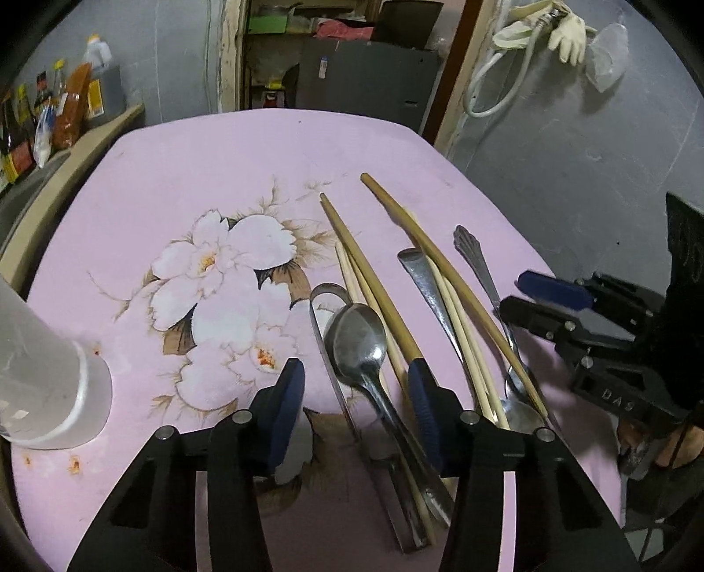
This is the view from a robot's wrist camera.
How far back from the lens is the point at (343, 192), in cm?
21.5
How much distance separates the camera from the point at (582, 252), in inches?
21.1
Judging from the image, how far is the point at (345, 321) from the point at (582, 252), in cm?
76.2
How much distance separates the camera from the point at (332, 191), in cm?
21.3
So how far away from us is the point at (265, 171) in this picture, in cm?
21.3
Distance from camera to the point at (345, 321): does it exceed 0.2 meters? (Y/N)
N
